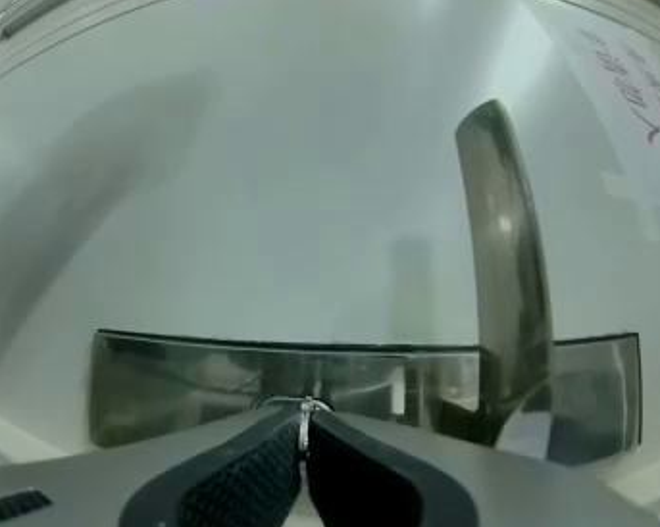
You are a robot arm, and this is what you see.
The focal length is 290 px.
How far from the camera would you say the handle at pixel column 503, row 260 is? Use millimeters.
Approx. 86 millimeters.
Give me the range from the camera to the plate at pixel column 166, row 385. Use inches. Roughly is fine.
Approx. 5 inches.
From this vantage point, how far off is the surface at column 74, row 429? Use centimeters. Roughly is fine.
Approx. 13 centimeters.
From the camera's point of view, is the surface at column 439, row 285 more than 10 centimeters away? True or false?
True.
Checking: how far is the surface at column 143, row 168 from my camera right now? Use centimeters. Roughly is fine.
Approx. 18 centimeters.
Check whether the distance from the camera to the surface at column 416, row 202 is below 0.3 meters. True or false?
True.
